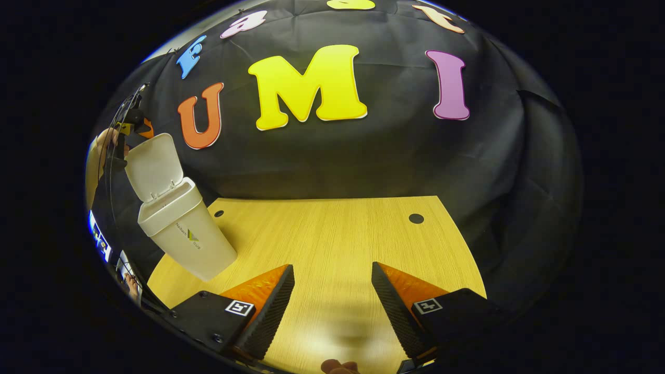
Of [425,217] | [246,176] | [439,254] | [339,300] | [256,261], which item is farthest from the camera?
[246,176]

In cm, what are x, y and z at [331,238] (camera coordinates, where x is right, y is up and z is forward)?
(-0.3, -17.9, 49.2)

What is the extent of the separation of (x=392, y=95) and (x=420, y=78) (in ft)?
0.41

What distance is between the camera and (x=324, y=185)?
24.92 inches

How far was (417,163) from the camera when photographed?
52.4 cm

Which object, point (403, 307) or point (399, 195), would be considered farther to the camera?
point (399, 195)

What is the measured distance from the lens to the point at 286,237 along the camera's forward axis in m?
0.51

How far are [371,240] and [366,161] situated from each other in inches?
11.32

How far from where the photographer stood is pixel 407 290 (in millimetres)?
87

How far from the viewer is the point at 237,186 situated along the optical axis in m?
0.67

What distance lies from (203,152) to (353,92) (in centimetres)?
67.1

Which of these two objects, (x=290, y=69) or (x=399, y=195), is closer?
(x=290, y=69)

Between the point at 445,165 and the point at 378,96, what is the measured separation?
14.12 inches

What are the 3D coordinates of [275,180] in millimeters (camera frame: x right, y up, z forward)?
(-225, 28, 636)

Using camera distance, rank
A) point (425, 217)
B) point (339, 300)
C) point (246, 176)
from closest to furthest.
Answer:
point (339, 300) → point (425, 217) → point (246, 176)

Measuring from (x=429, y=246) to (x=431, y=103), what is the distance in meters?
0.49

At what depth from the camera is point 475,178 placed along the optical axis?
1.624 feet

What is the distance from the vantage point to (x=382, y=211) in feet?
1.91

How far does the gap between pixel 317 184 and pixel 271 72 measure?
1.627 ft

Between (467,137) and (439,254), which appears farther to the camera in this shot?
(467,137)

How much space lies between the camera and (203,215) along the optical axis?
1.058ft

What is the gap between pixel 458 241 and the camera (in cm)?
39.1

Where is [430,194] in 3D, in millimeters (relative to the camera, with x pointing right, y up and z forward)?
(399, -30, 602)
